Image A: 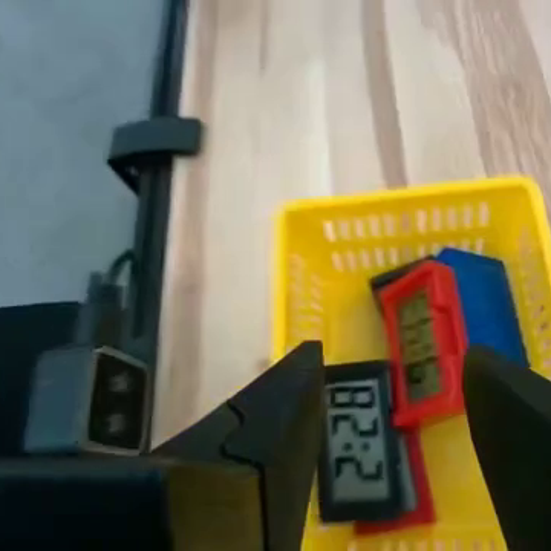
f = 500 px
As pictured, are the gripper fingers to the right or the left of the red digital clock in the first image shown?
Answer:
left
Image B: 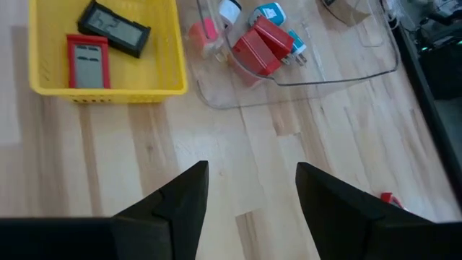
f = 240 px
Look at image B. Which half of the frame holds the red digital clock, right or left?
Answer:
left
